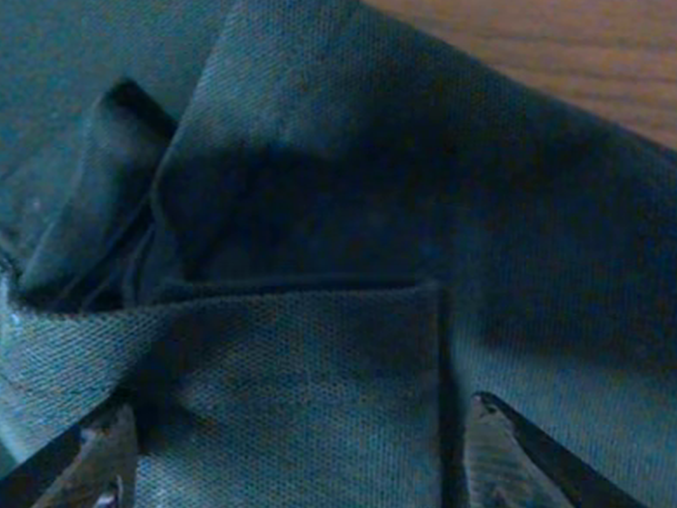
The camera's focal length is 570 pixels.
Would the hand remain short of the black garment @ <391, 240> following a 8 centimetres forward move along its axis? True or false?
False

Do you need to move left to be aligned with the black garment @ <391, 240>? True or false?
False

